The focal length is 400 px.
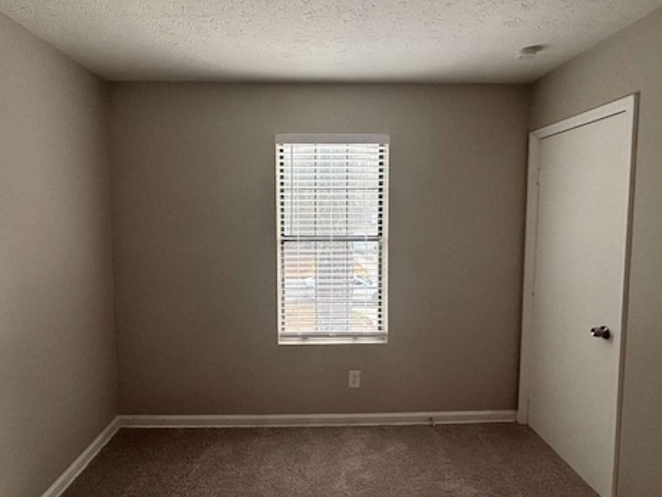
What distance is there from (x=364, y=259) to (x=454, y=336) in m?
0.86

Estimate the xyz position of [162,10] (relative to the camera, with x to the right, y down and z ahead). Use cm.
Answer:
(-74, -104, 169)

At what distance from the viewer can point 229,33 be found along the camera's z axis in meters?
1.93

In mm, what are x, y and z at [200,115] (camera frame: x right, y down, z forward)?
(-911, -925, 2710)

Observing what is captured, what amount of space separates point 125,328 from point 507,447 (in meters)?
2.73

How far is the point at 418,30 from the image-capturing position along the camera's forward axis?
1939 millimetres

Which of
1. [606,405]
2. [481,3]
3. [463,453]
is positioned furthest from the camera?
[463,453]

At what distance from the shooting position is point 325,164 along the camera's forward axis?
2.82 metres

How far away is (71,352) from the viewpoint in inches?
89.6

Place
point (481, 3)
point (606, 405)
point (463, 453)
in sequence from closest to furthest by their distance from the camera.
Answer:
point (481, 3) < point (606, 405) < point (463, 453)

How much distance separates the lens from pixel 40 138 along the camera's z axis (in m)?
1.99

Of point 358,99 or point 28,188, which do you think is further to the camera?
point 358,99

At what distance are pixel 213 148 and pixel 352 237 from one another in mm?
1166

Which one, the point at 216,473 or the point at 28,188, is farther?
the point at 216,473

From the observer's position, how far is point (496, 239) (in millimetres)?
2897

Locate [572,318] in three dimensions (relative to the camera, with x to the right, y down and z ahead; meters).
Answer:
(1.43, 0.41, 2.44)

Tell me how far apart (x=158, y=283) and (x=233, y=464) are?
4.24ft

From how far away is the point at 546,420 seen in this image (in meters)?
2.74

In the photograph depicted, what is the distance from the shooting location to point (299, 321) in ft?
9.59

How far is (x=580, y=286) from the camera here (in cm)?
235

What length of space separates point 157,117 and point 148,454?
223 centimetres

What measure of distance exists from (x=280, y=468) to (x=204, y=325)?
42.2 inches

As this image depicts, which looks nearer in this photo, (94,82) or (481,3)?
(481,3)
